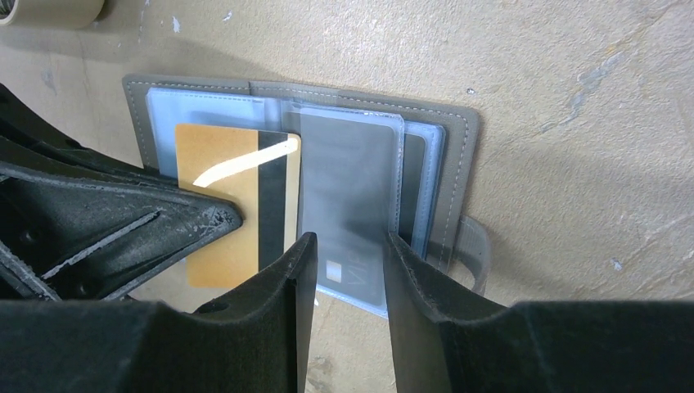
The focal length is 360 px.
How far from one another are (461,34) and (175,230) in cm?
14.2

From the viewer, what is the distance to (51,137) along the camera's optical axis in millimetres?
154

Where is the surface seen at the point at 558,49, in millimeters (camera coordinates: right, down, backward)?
(64, -48, -110)

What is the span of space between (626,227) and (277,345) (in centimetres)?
11.9

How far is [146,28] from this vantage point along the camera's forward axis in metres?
0.19

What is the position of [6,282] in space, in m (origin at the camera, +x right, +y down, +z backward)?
(-0.135, 0.031, -0.137)

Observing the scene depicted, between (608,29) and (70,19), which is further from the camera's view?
(70,19)

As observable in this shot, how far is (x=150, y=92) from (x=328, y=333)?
0.15 m

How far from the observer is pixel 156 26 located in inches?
7.38

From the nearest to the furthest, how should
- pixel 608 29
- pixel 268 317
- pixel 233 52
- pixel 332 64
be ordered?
pixel 268 317 → pixel 608 29 → pixel 332 64 → pixel 233 52

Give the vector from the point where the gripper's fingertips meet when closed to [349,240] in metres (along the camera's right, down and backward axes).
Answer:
(0.000, 0.002, -0.017)

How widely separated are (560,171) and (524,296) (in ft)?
0.18

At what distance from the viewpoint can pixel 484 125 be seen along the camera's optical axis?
5.04 inches

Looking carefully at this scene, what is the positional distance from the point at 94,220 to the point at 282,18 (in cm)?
11.7

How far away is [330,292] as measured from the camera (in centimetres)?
18.4

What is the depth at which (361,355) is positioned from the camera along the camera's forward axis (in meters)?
0.20

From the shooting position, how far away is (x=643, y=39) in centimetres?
10.0

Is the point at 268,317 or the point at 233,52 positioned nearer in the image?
the point at 268,317

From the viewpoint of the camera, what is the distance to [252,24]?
6.26 inches

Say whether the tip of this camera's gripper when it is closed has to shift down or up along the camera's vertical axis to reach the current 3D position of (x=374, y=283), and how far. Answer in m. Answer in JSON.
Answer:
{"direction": "down", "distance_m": 0.024}

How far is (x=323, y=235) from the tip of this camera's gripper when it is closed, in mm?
26

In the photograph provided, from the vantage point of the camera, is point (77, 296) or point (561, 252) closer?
point (561, 252)

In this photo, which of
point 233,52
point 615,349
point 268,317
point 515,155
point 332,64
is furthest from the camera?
point 233,52

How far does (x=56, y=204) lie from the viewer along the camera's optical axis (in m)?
0.14

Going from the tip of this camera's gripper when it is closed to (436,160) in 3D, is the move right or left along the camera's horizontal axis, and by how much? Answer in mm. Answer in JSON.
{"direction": "right", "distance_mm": 33}

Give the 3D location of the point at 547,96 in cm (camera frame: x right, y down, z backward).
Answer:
(6.4, -3.5, -11.6)
